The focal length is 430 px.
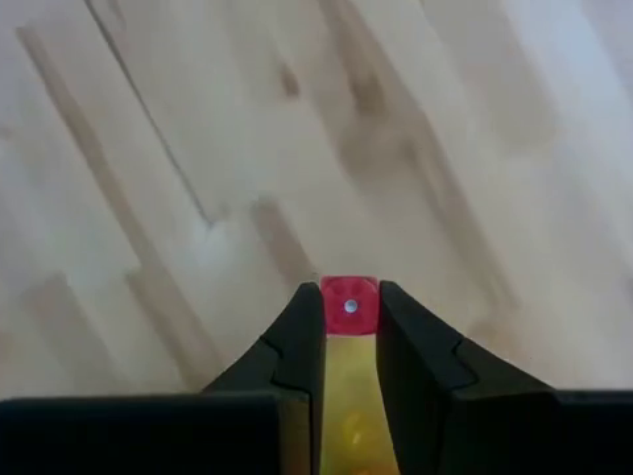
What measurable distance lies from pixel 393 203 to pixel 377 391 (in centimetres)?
11.4

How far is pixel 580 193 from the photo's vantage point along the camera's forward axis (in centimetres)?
26.5

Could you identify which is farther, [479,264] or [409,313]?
[479,264]

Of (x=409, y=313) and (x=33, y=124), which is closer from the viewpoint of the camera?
(x=409, y=313)

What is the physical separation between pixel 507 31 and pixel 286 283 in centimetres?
20.5

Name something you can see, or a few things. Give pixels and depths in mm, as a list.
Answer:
- tiny red die (350,304): 101 mm

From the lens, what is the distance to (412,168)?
0.260 m

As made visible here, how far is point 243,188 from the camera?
0.256 metres

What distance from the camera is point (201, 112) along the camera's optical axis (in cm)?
25.4

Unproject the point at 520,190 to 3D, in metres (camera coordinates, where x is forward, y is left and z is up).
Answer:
(0.263, -0.125, 0.029)

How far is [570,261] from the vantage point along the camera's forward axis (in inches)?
10.43

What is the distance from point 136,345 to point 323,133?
6.59 inches

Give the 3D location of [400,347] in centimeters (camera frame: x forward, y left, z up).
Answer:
(8.6, -1.7, -2.2)

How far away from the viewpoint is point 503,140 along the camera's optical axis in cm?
26.2

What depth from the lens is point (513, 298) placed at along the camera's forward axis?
0.264 metres

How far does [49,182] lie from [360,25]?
8.14 inches

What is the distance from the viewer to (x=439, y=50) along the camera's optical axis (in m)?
0.260
